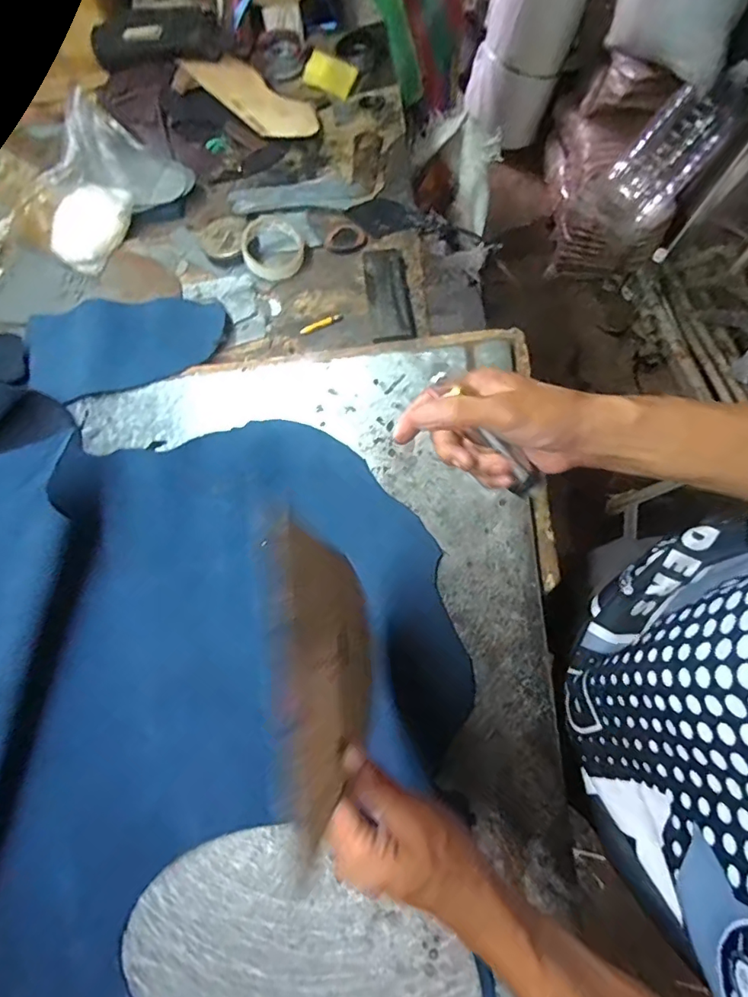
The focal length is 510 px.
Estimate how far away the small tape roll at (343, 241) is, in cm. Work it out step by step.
Endpoints: (325, 239), (368, 239)
Physical span ≈ 6.3 cm
Apparent span = 368 - 325 = 43 px
Distance = focal length · physical span / apparent span = 510 · 6.3 / 43 = 74.7 cm
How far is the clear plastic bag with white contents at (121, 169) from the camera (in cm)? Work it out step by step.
Endpoints: (71, 94), (193, 187)
Physical span ≈ 23.0 cm
Apparent span = √((193 - 71)² + (187 - 94)²) = 153 px
Distance = focal length · physical span / apparent span = 510 · 23.0 / 153 = 76.7 cm
